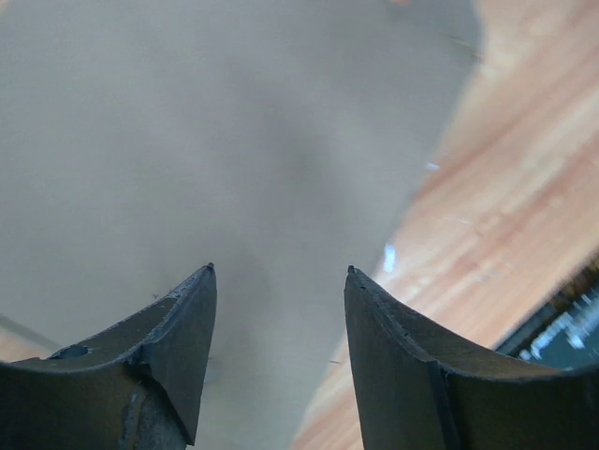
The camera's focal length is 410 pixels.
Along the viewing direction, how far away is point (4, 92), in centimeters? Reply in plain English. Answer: Point (4, 92) appears at a camera distance of 25.3cm.
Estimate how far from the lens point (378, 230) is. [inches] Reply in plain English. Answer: Point (378, 230) appears at a camera distance of 11.7in.
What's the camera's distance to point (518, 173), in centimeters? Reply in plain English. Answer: The z-distance from the camera to point (518, 173) is 32.5cm.
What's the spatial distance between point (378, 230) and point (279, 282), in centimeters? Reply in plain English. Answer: The real-world distance between point (378, 230) and point (279, 282) is approximately 8.2cm.
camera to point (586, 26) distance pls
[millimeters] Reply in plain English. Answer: Point (586, 26) is at a depth of 349mm.
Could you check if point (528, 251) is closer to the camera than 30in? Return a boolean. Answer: true
